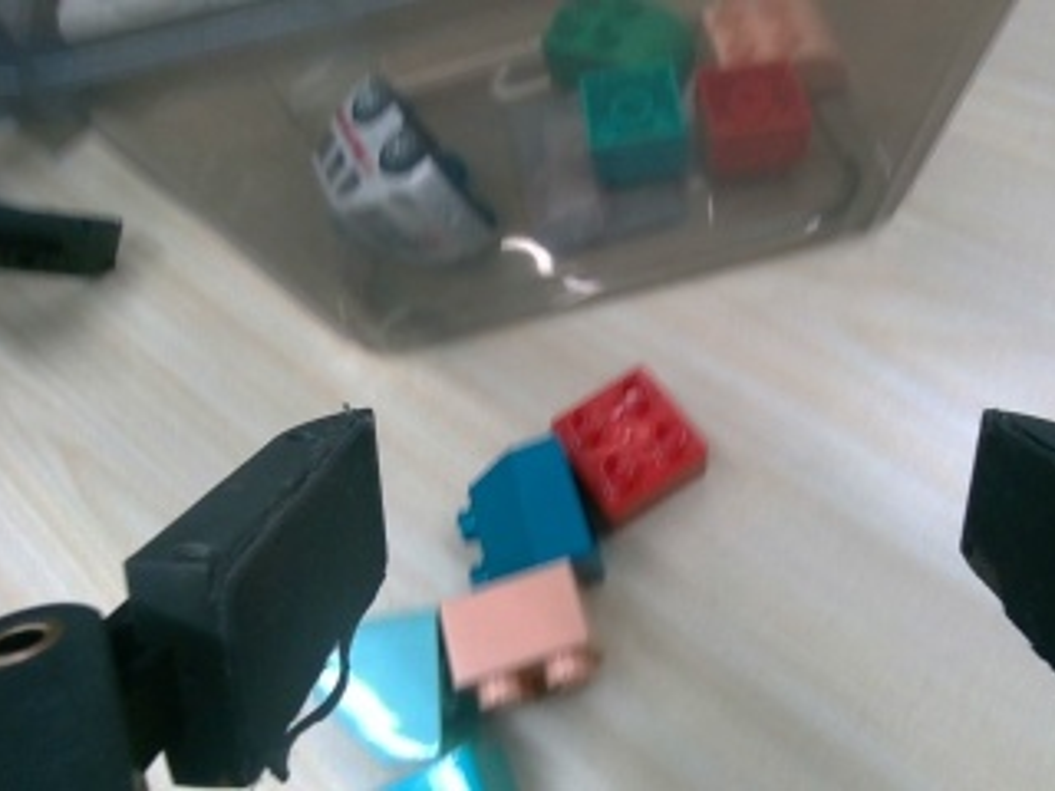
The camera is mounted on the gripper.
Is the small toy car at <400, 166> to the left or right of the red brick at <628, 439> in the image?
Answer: Left.
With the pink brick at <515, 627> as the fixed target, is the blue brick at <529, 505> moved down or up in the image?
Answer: Down.
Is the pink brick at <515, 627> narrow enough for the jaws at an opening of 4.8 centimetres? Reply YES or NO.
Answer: YES.
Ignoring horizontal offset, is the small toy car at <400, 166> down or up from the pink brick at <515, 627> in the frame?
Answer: Up.
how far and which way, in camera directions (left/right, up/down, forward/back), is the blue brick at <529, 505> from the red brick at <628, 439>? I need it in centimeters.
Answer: Left by 2.4 centimetres / down by 1.5 centimetres / back by 1.8 centimetres.
